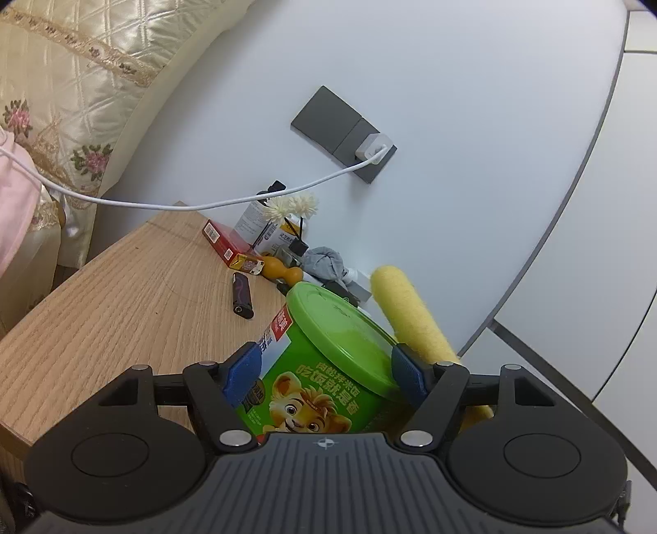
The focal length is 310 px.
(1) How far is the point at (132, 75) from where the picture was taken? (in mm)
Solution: 258
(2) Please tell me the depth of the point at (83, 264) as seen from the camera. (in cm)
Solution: 35.5
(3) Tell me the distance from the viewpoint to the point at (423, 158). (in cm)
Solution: 52.2
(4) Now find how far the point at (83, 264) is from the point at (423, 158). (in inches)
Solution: 23.7
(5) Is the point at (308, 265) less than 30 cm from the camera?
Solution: No.
